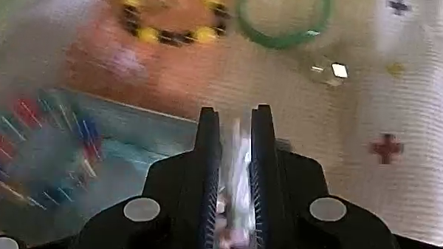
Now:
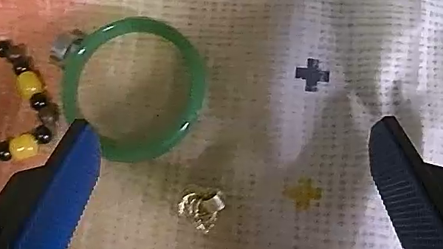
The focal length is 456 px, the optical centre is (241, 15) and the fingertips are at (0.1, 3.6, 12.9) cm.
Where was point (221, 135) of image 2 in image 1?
[341, 36]
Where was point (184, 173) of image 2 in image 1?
[313, 56]
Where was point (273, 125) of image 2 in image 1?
[375, 32]
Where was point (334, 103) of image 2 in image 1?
[411, 23]
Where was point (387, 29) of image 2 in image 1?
out of view
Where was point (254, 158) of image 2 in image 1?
[362, 49]
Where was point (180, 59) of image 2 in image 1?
out of view
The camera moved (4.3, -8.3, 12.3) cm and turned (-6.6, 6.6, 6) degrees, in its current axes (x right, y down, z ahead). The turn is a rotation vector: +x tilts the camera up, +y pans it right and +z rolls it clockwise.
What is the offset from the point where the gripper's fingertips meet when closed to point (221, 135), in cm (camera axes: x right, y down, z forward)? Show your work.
In image 1: (341, 36)
Lens distortion: small
Without the rotation = (341, 36) rotated by (6.6, -6.6, -6) degrees = (286, -24)
Disparity in y = -24 − 135 = -159 px
Pixels from centre = -24 − 15 = -39 px
Depth = (focal length × move down − pixels from centre × move ahead) / disparity = (456 × (-8.3) − (-39) × 12.3) / (-159) = (-3784.8 − (-479.7)) / (-159) = -3305.1 / (-159) = 20.8 cm
Right of the camera = (x − centre x) × depth / focal length = (221 − 241) × 20.8 / 456 = -0.9 cm
Down from the camera = (y − centre y) × depth / focal length = (135 − 15) × 20.8 / 456 = 5.5 cm
From the fingertips = (right, down, depth) − fingertips = (-0.9, 5.5, 20.8) − (0.1, 3.6, 12.9) = (-1.0, 1.9, 7.9) cm
Between the fingers? no
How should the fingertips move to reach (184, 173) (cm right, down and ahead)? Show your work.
In image 1: (313, 56)
Lens distortion: small
Without the rotation = (313, 56) rotated by (6.6, -6.6, -6) degrees = (261, -2)
Disparity in y = -2 − 173 = -175 px
Pixels from centre = -2 − 15 = -17 px
Depth = (focal length × move down − pixels from centre × move ahead) / disparity = (456 × (-8.3) − (-17) × 12.3) / (-175) = (-3784.8 − (-209.1)) / (-175) = -3575.7 / (-175) = 20.4 cm
Right of the camera ≈ -2.7 cm
Down from the camera ≈ 7.4 cm
From the fingertips = (right, down, depth) − fingertips = (-2.7, 7.4, 20.4) − (0.1, 3.6, 12.9) = (-2.8, 3.8, 7.5) cm
Between the fingers? no
